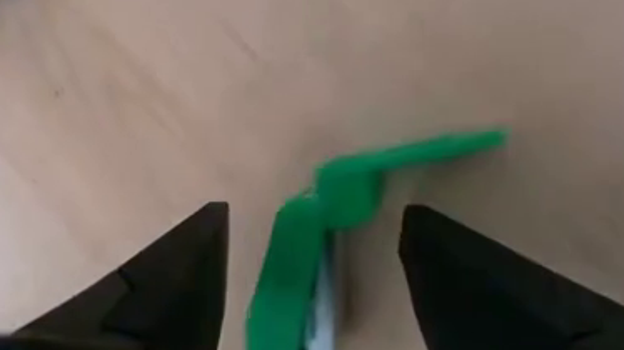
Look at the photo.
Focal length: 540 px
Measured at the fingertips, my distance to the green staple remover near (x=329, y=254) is 0.4 cm.
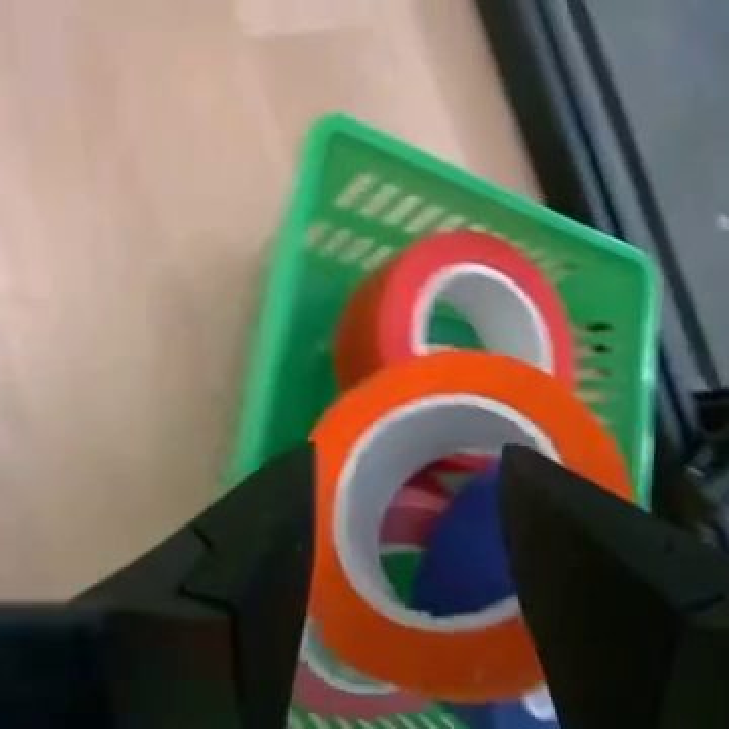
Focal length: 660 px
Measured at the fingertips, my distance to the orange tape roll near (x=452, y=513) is 2.8 cm.
